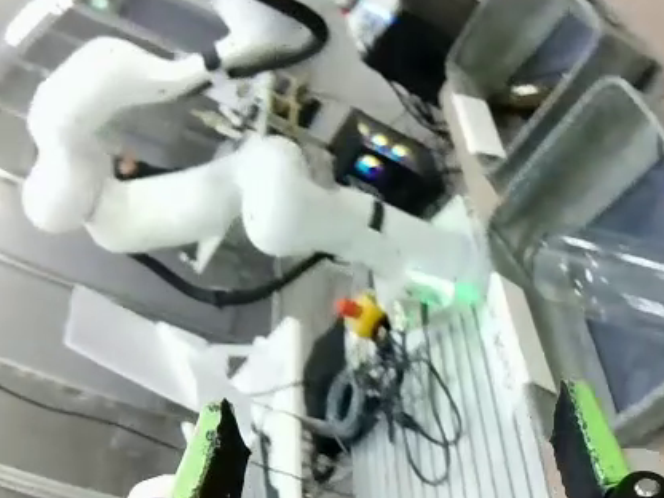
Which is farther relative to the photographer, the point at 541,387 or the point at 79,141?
the point at 79,141

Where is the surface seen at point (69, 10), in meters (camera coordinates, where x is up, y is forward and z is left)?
(2.299, 4.894, 2.564)

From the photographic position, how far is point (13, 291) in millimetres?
3098

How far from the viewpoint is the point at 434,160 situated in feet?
8.875

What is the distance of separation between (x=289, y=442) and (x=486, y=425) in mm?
455

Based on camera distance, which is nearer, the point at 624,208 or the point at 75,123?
the point at 624,208

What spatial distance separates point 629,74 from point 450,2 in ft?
5.902

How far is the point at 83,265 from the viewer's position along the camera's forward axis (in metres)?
3.453

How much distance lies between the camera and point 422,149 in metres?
2.705

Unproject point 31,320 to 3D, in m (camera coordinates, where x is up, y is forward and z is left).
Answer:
(-0.397, 3.065, 1.765)

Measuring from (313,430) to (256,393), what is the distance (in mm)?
146

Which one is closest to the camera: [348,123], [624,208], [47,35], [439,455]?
[624,208]

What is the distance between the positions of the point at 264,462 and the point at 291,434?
9.4 centimetres

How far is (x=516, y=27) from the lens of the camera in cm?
77.1

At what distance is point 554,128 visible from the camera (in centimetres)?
56.4

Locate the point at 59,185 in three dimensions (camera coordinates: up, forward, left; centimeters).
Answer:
(9.3, 77.8, 39.6)

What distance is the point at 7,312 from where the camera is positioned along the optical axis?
9.873ft

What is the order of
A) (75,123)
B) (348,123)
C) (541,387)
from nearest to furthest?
(541,387)
(75,123)
(348,123)

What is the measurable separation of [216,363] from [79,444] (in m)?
2.200

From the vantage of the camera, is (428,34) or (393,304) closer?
(393,304)

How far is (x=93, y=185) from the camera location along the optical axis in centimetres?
81.3

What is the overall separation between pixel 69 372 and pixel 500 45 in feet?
9.829

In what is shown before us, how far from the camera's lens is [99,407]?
3009 mm
